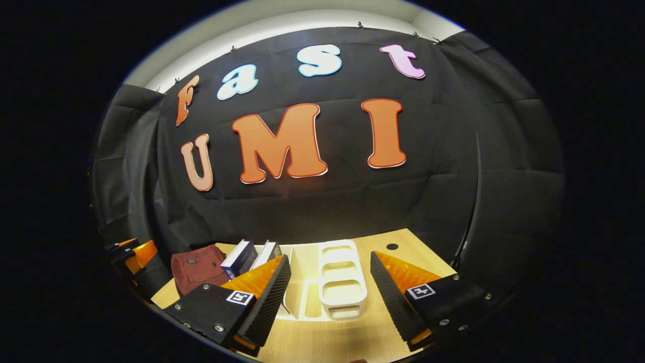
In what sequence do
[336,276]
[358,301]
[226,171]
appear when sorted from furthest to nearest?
[226,171] > [336,276] > [358,301]

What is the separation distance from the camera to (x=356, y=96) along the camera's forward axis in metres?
0.50

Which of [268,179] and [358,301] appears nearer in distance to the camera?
[358,301]

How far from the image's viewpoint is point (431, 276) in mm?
78

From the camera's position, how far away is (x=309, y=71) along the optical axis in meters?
0.48

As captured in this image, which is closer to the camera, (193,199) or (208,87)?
(208,87)

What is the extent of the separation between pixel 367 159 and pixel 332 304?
529 mm

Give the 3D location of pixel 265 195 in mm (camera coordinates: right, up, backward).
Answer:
(-237, -45, -640)

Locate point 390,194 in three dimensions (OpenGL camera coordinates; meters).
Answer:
(0.276, -0.040, -0.621)

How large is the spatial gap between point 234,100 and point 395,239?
99.5 cm

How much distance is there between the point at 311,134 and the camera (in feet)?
1.81

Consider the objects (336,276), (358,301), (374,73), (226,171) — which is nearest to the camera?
(358,301)

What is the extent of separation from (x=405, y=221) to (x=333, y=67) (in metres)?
0.83

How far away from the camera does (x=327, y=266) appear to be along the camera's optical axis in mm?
373

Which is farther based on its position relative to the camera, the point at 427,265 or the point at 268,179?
the point at 268,179

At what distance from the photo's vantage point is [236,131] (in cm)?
56.6

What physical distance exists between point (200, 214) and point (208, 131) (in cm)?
51.9

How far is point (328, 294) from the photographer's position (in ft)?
0.94

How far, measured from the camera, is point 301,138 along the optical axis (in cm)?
55.8

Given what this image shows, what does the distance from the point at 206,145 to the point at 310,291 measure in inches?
31.59

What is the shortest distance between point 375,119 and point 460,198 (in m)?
0.58

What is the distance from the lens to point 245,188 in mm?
637

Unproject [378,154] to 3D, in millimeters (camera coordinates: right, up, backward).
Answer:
(207, 132, -566)
